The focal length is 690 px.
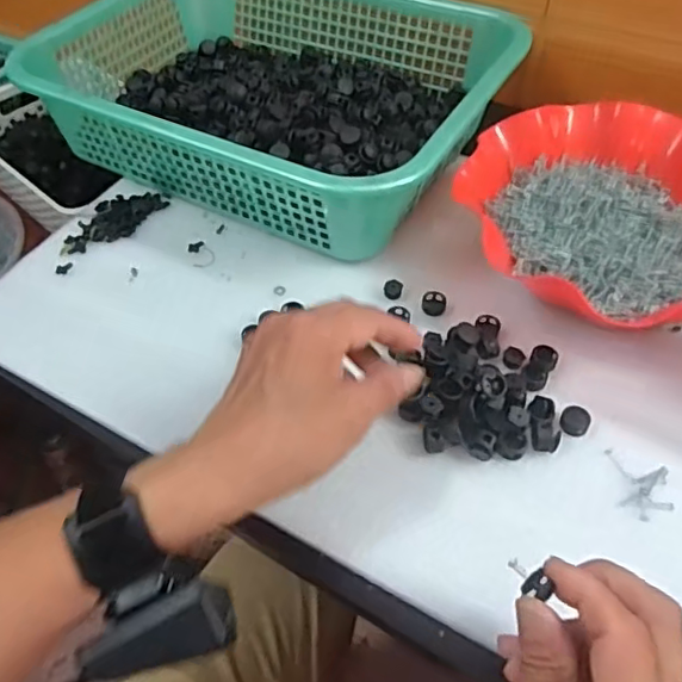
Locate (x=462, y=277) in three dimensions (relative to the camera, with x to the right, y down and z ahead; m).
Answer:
(0.090, -0.050, 0.528)

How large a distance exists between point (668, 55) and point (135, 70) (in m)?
0.509

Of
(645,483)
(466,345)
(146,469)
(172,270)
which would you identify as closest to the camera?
(146,469)

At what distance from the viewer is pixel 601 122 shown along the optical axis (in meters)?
0.569

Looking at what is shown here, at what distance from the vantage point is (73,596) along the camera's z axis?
321 millimetres

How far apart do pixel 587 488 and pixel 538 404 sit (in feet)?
0.180

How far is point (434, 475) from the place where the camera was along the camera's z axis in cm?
43.1

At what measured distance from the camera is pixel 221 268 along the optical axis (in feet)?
1.773

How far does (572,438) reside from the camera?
44.4cm

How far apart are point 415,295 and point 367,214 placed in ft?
0.230

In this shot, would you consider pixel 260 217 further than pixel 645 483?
Yes

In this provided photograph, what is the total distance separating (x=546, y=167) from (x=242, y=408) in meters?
0.345

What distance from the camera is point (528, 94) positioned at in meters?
0.698

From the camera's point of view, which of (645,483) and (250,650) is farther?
(250,650)

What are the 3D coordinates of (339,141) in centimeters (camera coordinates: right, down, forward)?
(-0.2, -15.9, 53.7)

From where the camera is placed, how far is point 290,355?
343 mm

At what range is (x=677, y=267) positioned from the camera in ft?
1.637

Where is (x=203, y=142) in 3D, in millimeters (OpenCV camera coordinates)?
(-104, -149, 502)

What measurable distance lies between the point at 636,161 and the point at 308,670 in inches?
19.23

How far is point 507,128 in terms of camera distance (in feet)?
1.813

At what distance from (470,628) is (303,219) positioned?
287mm

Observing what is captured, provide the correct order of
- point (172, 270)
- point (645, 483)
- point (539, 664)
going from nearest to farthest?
point (539, 664) < point (645, 483) < point (172, 270)
